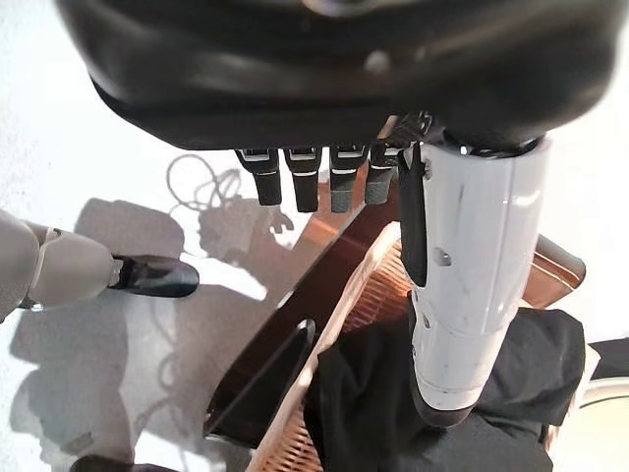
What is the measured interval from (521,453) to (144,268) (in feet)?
1.593

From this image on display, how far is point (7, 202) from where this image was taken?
1.466ft

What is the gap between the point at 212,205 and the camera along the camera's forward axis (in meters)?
0.556

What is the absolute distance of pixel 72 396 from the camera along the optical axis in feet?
1.501

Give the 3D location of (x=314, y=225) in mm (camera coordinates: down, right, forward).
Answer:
(-12, -15, 626)

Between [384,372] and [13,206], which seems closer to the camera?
[384,372]

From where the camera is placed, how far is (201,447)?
508 mm

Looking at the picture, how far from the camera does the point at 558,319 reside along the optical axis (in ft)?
0.812

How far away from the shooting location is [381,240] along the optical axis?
22.9 centimetres

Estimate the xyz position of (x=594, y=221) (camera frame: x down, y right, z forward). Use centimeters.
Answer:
(-1.8, 47.0, 54.7)

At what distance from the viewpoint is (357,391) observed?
19.7cm

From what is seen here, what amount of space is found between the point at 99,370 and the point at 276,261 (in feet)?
1.023

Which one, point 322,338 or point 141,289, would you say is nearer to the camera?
point 322,338

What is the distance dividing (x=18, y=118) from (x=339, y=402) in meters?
0.592

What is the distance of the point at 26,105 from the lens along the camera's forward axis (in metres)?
0.465

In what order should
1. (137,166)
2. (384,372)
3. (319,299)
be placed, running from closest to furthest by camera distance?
(384,372) → (319,299) → (137,166)

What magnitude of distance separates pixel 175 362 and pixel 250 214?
0.271m

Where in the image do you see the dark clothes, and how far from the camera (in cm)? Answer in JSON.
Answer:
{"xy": [491, 433], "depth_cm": 23.3}

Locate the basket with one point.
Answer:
(353, 305)
